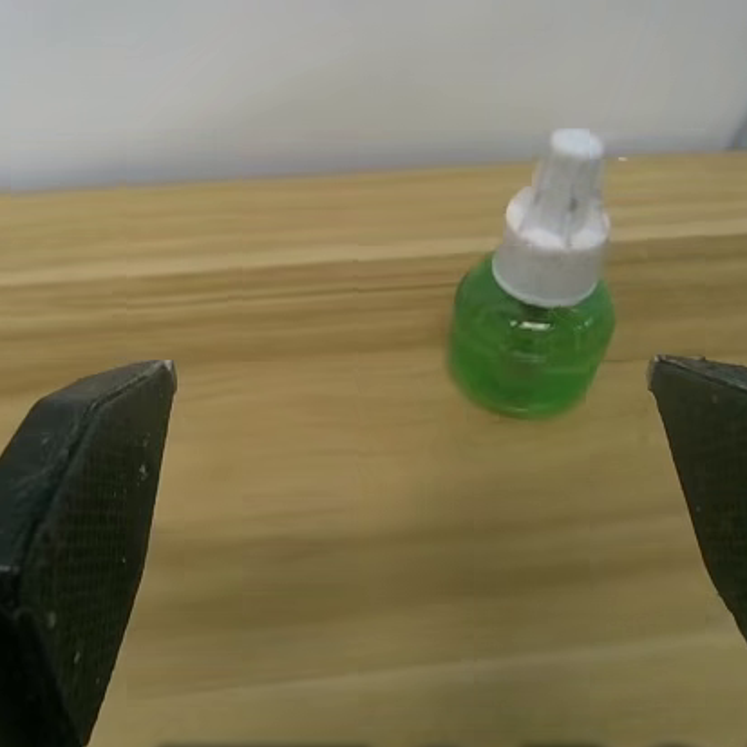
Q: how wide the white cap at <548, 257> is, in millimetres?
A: approximately 24 millimetres
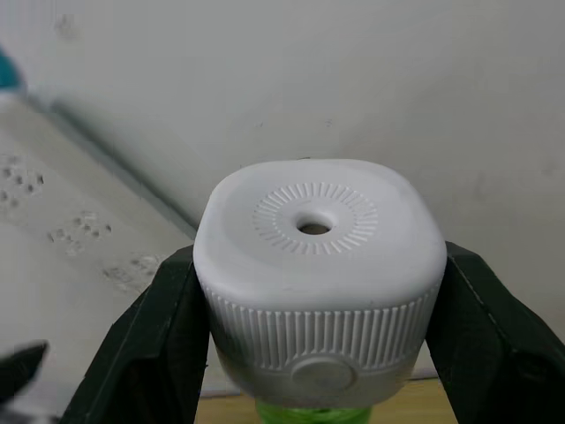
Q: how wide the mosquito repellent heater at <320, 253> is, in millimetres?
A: approximately 48 millimetres
